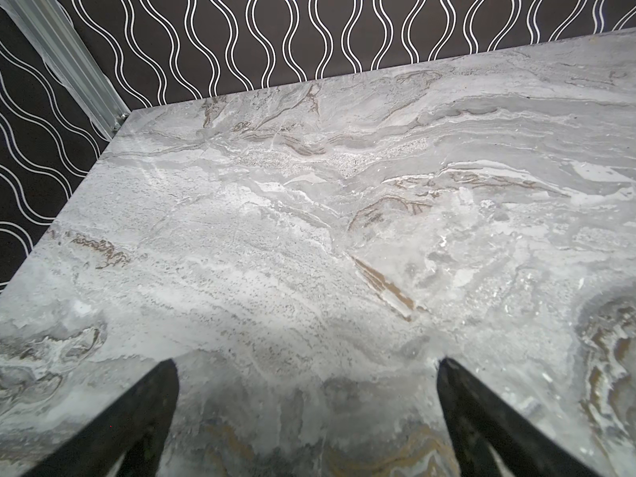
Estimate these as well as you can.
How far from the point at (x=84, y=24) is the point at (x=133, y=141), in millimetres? 166 millimetres
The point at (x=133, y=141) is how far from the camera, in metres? 0.317 metres
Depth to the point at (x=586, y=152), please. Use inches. 8.6 inches
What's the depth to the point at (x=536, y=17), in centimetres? 35.0 centimetres
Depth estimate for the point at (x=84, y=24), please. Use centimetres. 32.7 centimetres
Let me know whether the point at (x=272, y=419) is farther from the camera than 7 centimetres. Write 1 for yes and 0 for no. 1
